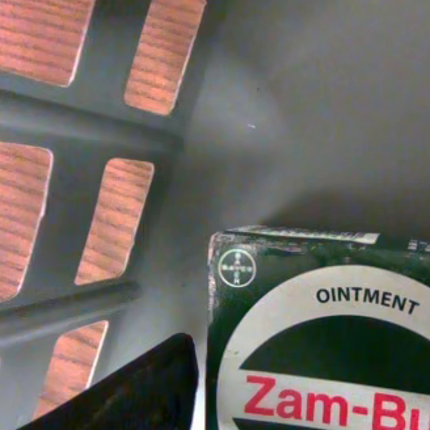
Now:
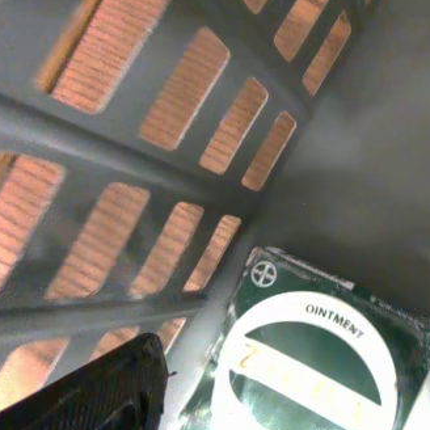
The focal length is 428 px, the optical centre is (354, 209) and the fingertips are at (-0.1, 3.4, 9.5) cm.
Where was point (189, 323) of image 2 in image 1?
[116, 327]
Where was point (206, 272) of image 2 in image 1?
[115, 250]
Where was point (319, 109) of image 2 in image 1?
out of view
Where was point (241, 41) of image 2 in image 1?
out of view
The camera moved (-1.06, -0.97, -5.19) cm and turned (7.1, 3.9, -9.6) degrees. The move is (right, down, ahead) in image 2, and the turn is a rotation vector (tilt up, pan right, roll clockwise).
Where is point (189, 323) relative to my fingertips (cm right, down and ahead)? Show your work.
In image 1: (116, 327)
Lens distortion: small
With the camera's turn undone = (116, 327) rotated by (-7.1, -3.9, 9.6) degrees = (43, 345)
Disparity in x = 43 - 189 = -146 px
Pixels from centre = 43 - 354 = -311 px
Depth = (focal length * move right - pixels from centre * move ahead) / disparity = (428 * (-1.06) - (-311) * (-5.19)) / (-146) = (-453.68 - 1614.09) / (-146) = -2067.77 / (-146) = 14.2 cm
Right of the camera = (x - centre x) * depth / focal length = (189 - 354) * 14.2 / 428 = -5.5 cm
Down from the camera = (y - centre y) * depth / focal length = (323 - 209) * 14.2 / 428 = 3.8 cm
Offset = (right, down, depth) - fingertips = (-5.5, 3.8, 14.2) - (-0.1, 3.4, 9.5) = (-5.4, 0.4, 4.7) cm
Between the fingers? no
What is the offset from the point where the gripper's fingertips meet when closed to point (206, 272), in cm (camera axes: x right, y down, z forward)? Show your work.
In image 1: (115, 250)
Lens distortion: small
With the camera's turn undone = (115, 250) rotated by (-7.1, -3.9, 9.6) degrees = (63, 261)
Disparity in x = 63 - 206 = -143 px
Pixels from centre = 63 - 354 = -291 px
Depth = (focal length * move right - pixels from centre * move ahead) / disparity = (428 * (-1.06) - (-291) * (-5.19)) / (-143) = (-453.68 - 1510.29) / (-143) = -1963.97 / (-143) = 13.7 cm
Right of the camera = (x - centre x) * depth / focal length = (206 - 354) * 13.7 / 428 = -4.7 cm
Down from the camera = (y - centre y) * depth / focal length = (272 - 209) * 13.7 / 428 = 2.0 cm
Offset = (right, down, depth) - fingertips = (-4.7, 2.0, 13.7) - (-0.1, 3.4, 9.5) = (-4.6, -1.4, 4.2) cm
Between the fingers? no
